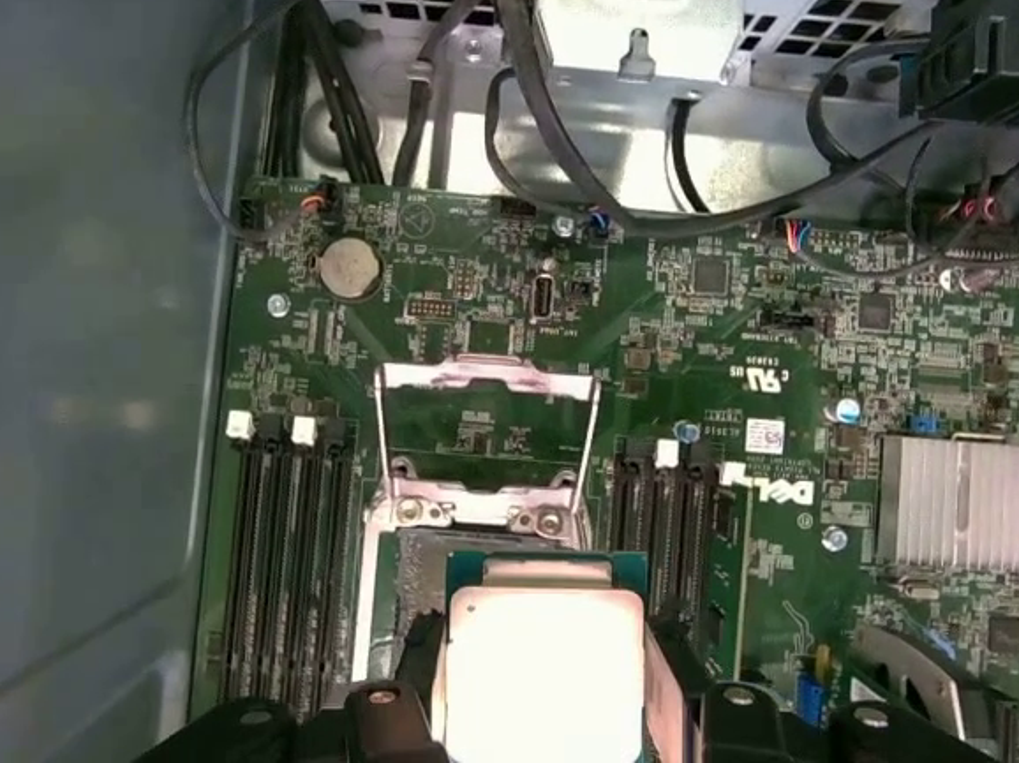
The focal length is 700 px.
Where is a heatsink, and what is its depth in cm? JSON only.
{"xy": [952, 494], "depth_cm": 22.5}
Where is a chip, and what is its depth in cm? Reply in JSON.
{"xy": [873, 314], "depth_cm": 24.1}
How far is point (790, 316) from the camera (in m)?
0.231
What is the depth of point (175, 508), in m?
0.214
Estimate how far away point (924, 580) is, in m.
0.236
